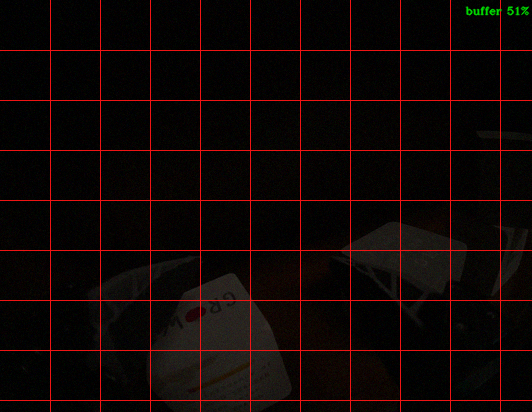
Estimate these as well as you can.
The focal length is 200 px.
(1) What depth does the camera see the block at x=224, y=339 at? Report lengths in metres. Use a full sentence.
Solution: The distance between the camera and the block at x=224, y=339 comes out to 0.107 m.
